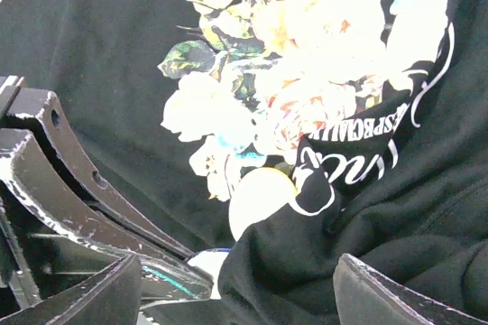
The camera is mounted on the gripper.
### Exercise: find the lateral displacement from the fingertips to the clothing. Report lengths in mm.
Right by 128 mm

### how far do I still have to push forward to be even with the clothing
Report lengths in mm.
About 54 mm

